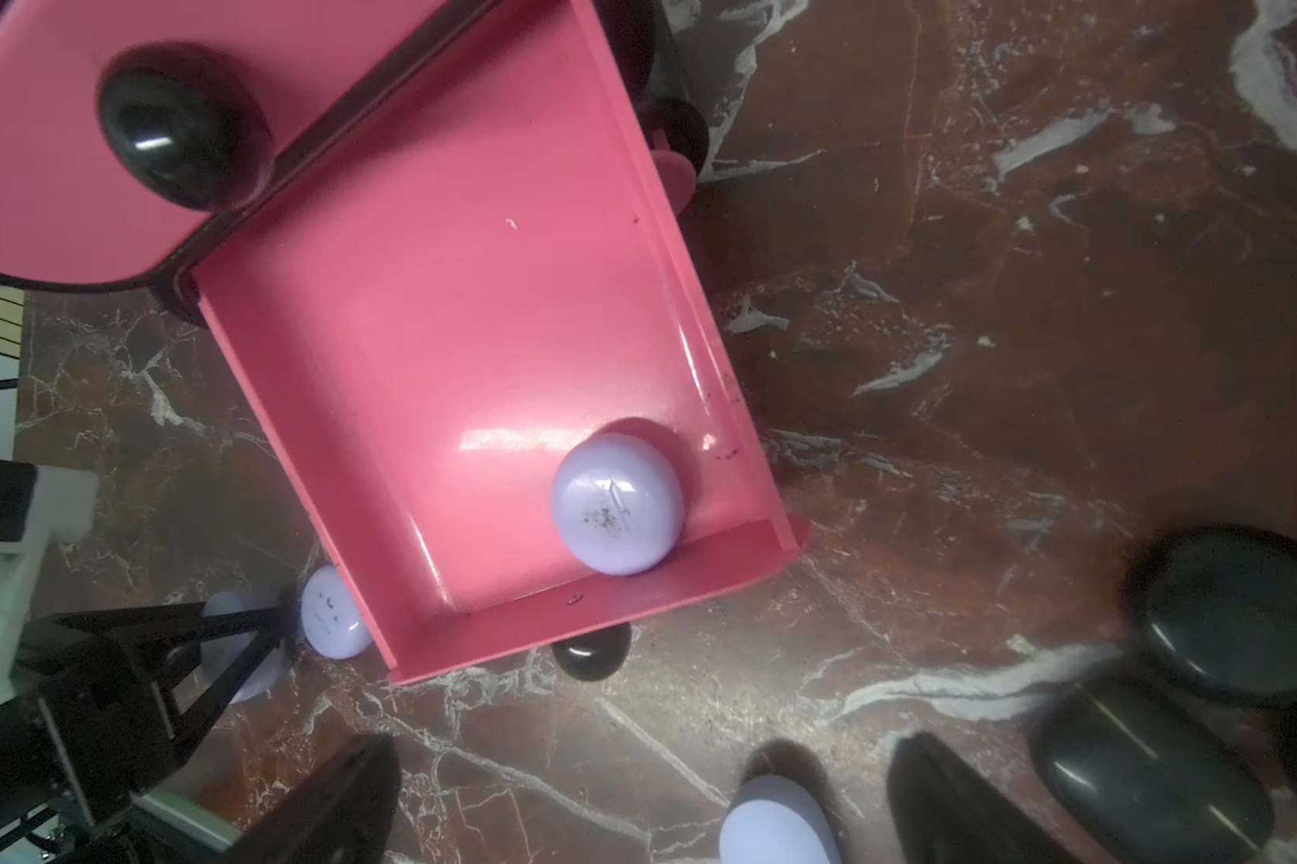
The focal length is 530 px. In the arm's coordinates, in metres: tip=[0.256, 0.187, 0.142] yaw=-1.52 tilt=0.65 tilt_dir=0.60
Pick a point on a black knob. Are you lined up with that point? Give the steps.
Black knob: pixel (182, 121)
Spot straight below the gripper: (760, 617)
Offset right in the image ≈ -0.092 m
Offset up in the image ≈ 0.117 m
Image right, in the arm's axes = (cos(yaw), sin(yaw)) = (cos(-1.52), sin(-1.52)) = (0.051, -0.999)
Image up, in the arm's axes = (-sin(yaw), cos(yaw)) = (0.999, 0.051)
Move = offset right × image right + offset up × image up = -0.092 × (0.051, -0.999) + 0.117 × (0.999, 0.051) = (0.112, 0.098) m
Target = tip + move = (0.256, 0.187) + (0.112, 0.098) = (0.368, 0.285) m
Distance to move = √(0.112² + 0.098²) = 0.149 m
Lined up (within 0.02 m)? 0.149 ≥ 0.02, so no
